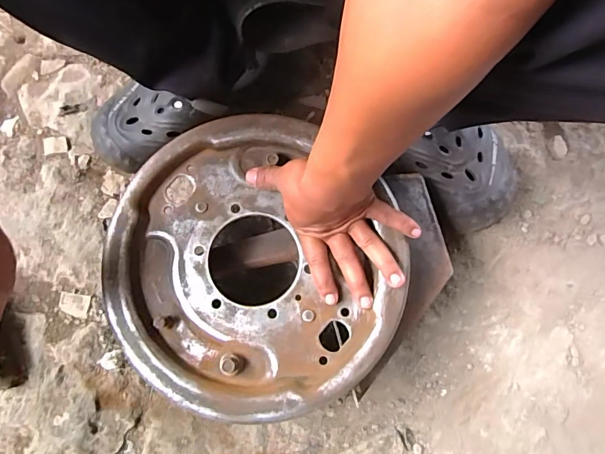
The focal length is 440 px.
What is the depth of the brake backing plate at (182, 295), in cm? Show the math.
Edge pixels: (101, 267), (409, 267)
True size ~ 30.7 cm
Size in pixels = 409 - 101 = 308 px
Distance from the camera = focal length * true size / size in pixels = 440 * 30.7 / 308 = 43.9 cm
